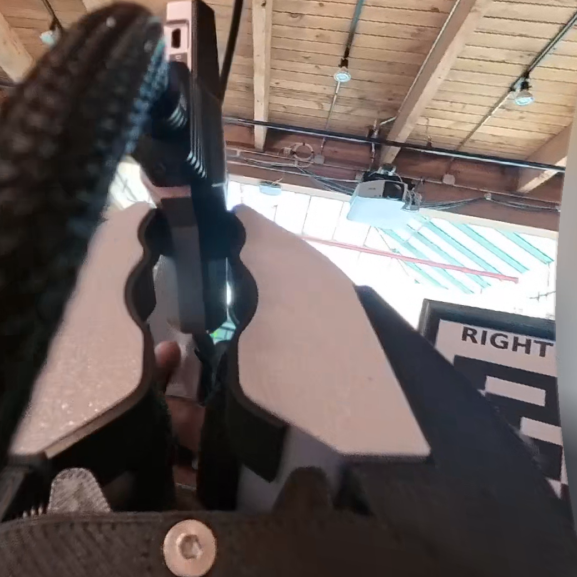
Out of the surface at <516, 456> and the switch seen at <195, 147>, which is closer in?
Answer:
the surface at <516, 456>
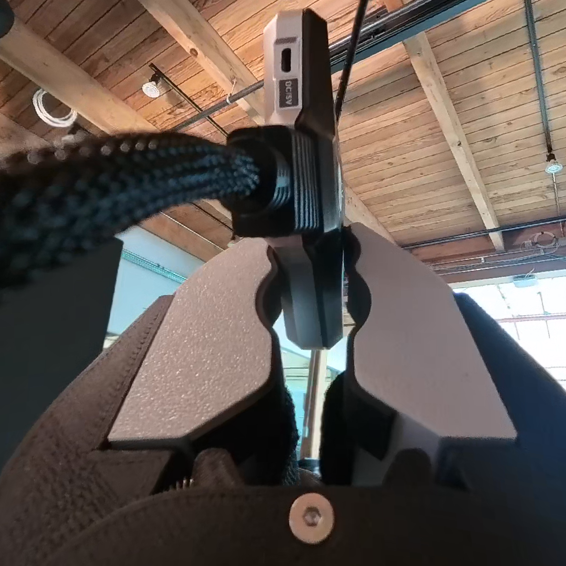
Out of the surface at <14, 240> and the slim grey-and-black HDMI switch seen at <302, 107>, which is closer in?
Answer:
the surface at <14, 240>
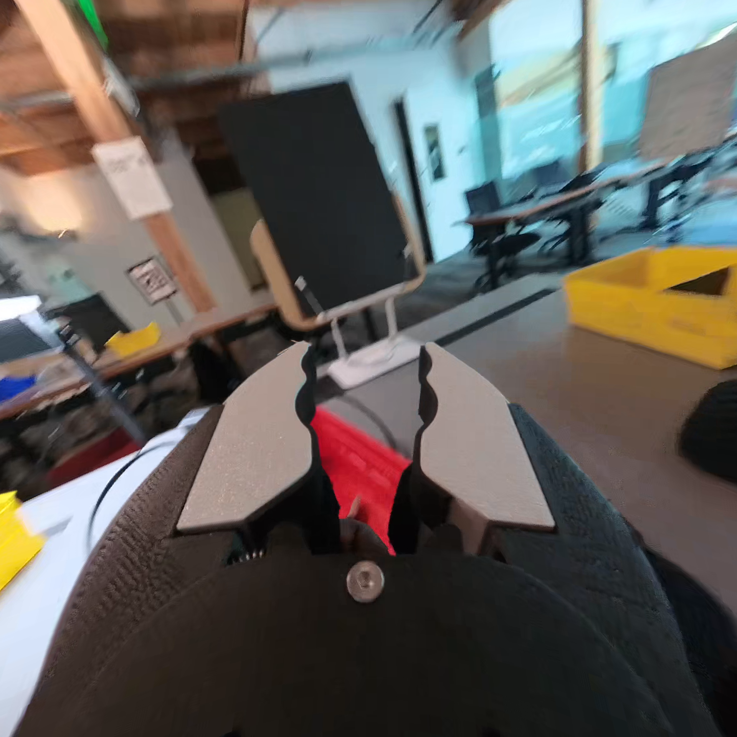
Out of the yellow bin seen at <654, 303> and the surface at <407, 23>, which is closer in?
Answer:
the yellow bin seen at <654, 303>
